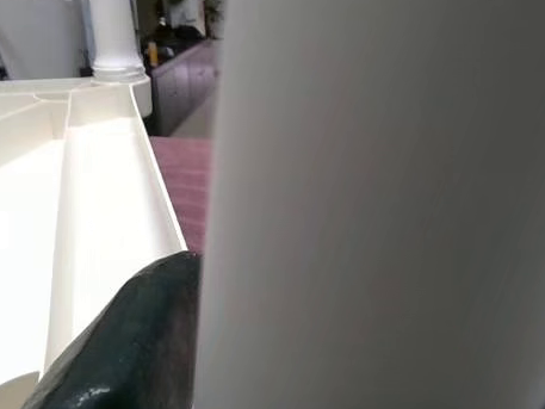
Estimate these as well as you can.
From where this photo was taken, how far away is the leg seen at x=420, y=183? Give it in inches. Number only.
1.9
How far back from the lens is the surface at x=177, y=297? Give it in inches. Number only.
2.8
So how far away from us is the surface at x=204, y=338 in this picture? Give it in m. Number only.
0.064
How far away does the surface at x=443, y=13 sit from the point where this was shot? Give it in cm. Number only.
4.2
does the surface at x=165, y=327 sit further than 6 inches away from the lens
Nope
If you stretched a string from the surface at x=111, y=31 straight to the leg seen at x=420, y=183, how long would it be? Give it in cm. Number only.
47.0
